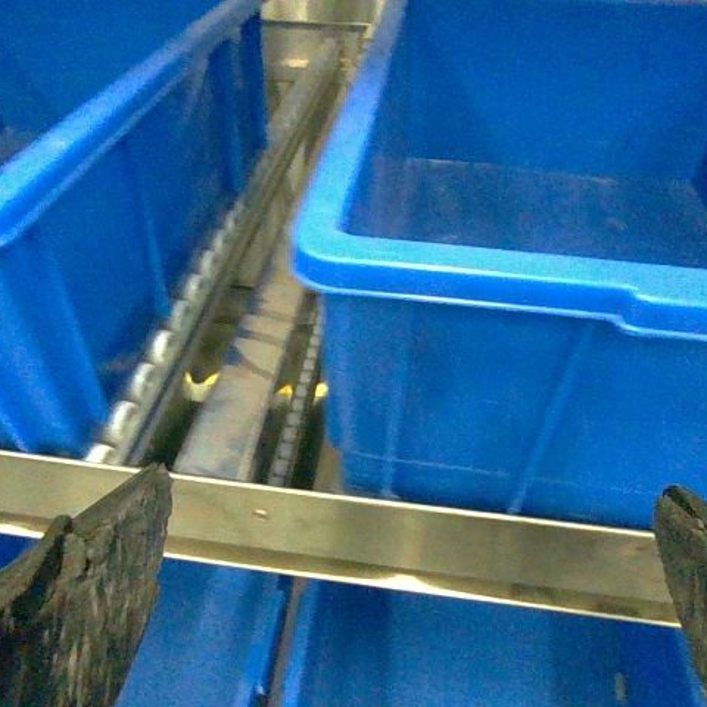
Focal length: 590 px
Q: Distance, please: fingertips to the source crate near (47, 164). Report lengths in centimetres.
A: 23.6 centimetres
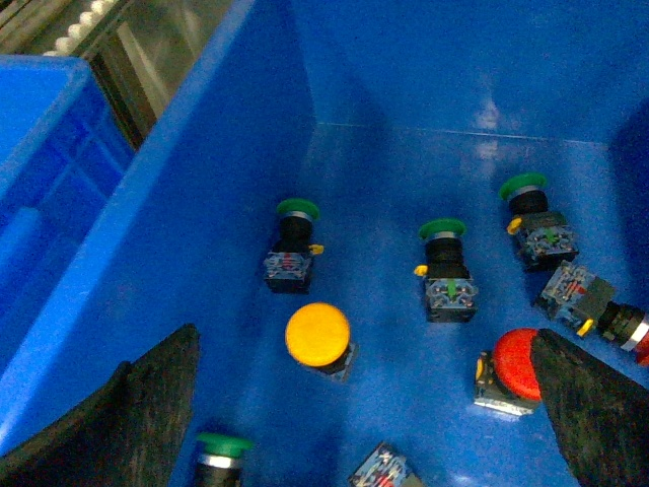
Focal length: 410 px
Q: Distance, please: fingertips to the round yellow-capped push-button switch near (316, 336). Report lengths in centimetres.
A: 14.3 centimetres
